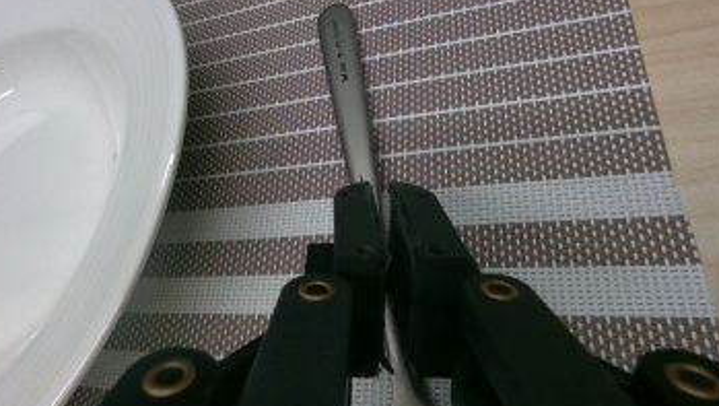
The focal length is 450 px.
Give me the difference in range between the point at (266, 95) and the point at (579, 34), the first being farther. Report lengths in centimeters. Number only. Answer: 2.9
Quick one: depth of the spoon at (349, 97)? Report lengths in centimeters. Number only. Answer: 14.1
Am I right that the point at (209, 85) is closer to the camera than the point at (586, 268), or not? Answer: no
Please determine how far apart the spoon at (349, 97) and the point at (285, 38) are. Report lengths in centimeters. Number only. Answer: 4.7
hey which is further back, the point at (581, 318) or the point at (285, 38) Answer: point at (285, 38)
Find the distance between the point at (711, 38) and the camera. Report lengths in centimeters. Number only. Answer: 11.8
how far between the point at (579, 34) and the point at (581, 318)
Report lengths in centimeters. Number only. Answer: 8.1
